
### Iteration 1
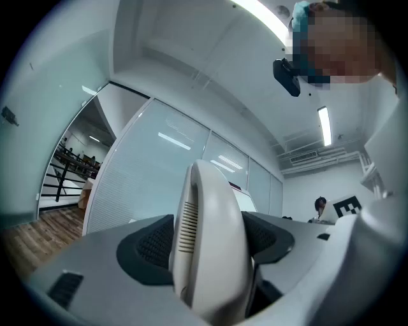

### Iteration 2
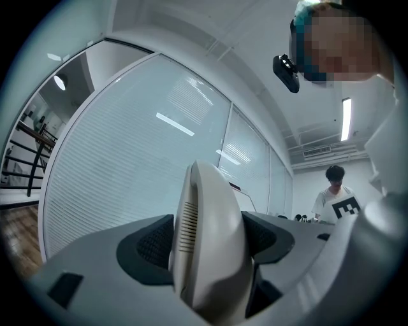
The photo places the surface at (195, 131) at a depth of seventy-two centimetres.
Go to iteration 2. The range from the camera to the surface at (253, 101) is one hundred fifty-three centimetres.
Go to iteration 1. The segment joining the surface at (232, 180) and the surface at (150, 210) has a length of one hundred twenty-six centimetres.
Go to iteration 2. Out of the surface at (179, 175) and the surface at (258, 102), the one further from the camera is the surface at (258, 102).
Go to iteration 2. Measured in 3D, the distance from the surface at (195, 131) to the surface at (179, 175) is thirty-six centimetres.
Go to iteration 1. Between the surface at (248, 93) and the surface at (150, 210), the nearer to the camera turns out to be the surface at (150, 210).
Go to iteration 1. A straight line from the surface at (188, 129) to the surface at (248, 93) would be one hundred forty-nine centimetres long.
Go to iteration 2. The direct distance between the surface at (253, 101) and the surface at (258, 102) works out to twenty-six centimetres.
